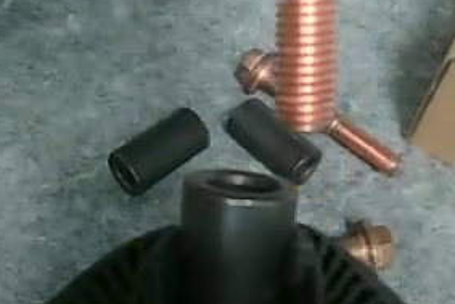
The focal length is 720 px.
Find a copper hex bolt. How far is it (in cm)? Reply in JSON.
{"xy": [365, 240], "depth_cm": 24.4}
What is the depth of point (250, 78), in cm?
28.8
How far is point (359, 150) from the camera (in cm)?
27.9
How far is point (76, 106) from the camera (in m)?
0.276
